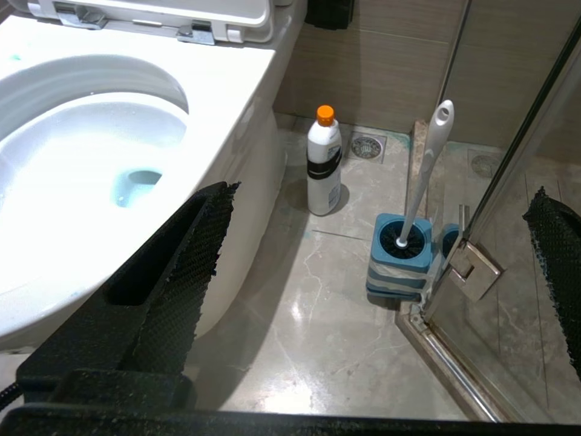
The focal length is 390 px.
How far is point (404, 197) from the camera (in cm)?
94.4
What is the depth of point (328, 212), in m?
0.897
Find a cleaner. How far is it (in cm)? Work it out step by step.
Pixel: (324, 163)
Endpoints: (306, 160), (341, 160)
Apparent span = 341 - 306 = 35 px
Actual span ≈ 7.3 cm
Distance = focal length × actual span / apparent span = 390 × 7.3 / 35 = 81.3 cm
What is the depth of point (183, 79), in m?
0.512
